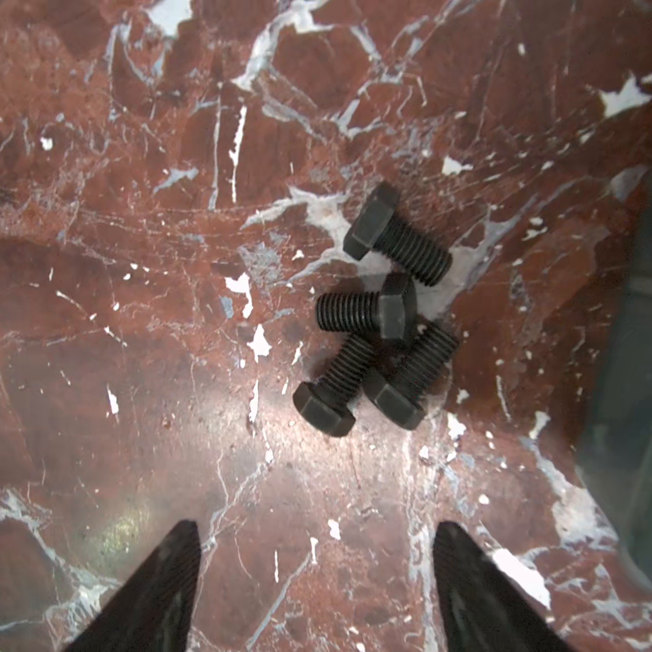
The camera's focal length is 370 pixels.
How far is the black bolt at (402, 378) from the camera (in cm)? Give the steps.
Physical size ≈ 3.3 cm
Edges: (385, 414), (431, 323)
Apparent size = √((431 − 385)² + (414 − 323)²) = 102 px
Depth = focal length × physical size / apparent size = 370 × 3.3 / 102 = 12.0 cm
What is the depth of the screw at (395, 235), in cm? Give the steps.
Physical size ≈ 3.4 cm
Edges: (359, 214), (450, 267)
Apparent size = √((450 − 359)² + (267 − 214)²) = 105 px
Depth = focal length × physical size / apparent size = 370 × 3.4 / 105 = 12.0 cm
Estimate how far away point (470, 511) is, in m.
0.143
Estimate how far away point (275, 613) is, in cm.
17.5
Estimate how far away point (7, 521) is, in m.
0.212
